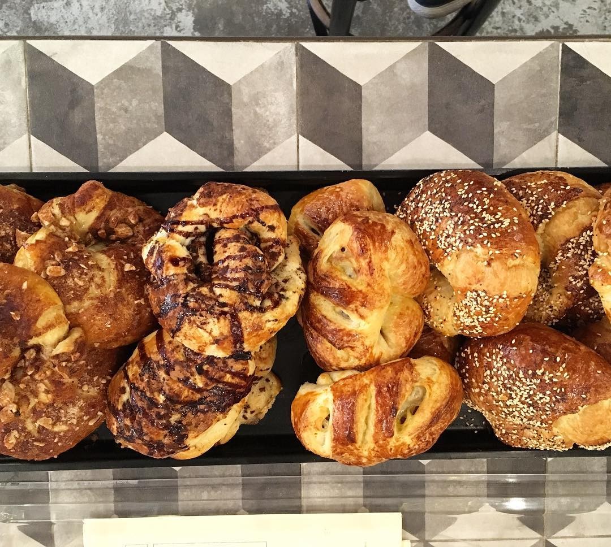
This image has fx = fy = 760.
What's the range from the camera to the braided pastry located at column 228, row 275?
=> approximately 21.2in
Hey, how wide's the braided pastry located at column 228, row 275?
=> approximately 4.5in
